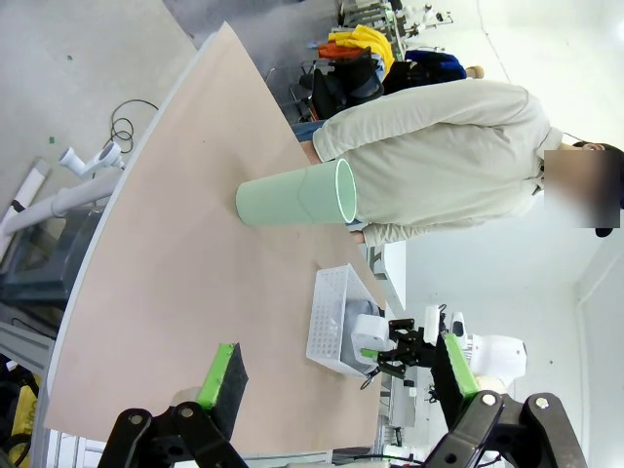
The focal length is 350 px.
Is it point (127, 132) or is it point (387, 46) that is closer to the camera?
point (127, 132)

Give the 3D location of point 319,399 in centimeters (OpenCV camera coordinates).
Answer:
(0.1, 32.2, 72.1)

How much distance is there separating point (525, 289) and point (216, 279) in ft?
11.387

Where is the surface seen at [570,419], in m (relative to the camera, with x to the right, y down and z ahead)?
(2.357, 1.575, 2.426)

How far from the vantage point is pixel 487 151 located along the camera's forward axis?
0.778m

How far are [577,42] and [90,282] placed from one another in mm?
5551

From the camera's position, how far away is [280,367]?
1.911ft

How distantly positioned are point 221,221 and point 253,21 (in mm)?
2572

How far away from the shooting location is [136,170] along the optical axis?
33.1 cm

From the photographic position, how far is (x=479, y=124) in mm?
763

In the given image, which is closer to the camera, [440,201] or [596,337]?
[440,201]

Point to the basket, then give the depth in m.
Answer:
[331,322], 0.692 m

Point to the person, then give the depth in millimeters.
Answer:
[438, 166], 836 millimeters

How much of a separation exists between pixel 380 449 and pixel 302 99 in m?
2.659

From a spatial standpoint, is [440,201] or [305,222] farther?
[440,201]

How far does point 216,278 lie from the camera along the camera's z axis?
1.472 feet

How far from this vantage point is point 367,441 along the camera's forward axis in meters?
1.039

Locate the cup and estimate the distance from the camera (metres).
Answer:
(292, 199), 0.457 metres

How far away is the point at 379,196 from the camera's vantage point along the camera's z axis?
94.3cm

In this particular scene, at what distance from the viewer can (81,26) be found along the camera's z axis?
1.027 meters
